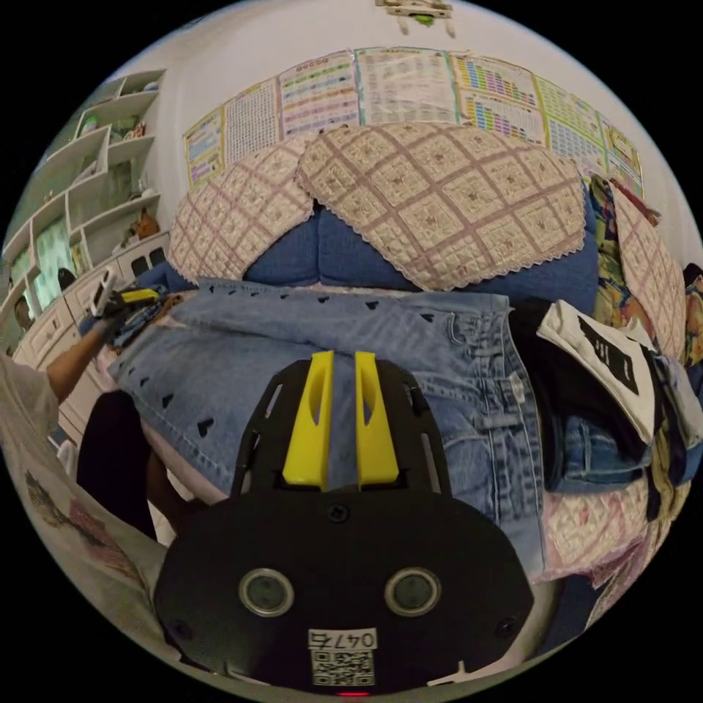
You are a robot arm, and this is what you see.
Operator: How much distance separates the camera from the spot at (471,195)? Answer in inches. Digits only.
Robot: 21.8
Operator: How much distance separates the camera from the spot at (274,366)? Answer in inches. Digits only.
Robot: 21.0
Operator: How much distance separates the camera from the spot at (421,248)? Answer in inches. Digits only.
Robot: 26.8
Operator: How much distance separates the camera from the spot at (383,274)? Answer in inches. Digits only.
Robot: 31.2
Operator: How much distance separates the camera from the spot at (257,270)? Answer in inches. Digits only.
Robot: 37.7
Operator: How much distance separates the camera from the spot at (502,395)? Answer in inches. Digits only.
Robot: 14.4
